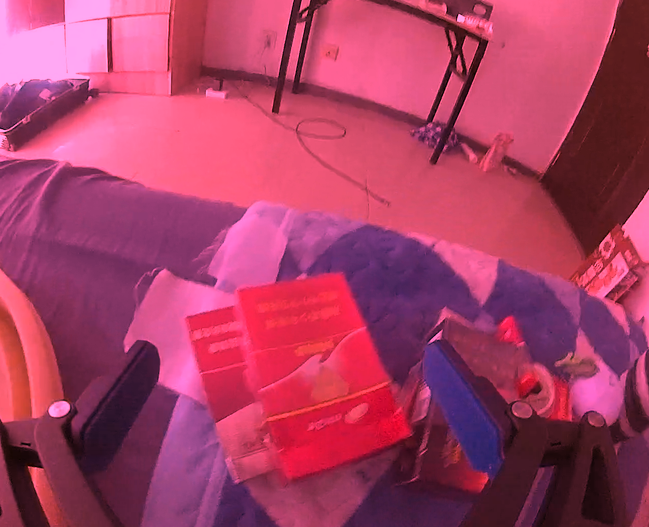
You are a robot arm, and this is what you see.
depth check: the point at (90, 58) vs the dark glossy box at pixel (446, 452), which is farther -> point at (90, 58)
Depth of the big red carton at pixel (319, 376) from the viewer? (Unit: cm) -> 12.2
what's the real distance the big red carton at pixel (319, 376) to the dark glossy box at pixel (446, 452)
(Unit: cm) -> 6.7
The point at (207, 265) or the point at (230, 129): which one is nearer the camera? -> point at (207, 265)
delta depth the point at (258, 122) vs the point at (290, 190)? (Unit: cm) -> 24.0
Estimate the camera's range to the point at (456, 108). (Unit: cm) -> 121.1
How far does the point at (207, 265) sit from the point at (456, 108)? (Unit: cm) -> 141.6
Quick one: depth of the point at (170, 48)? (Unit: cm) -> 109.0
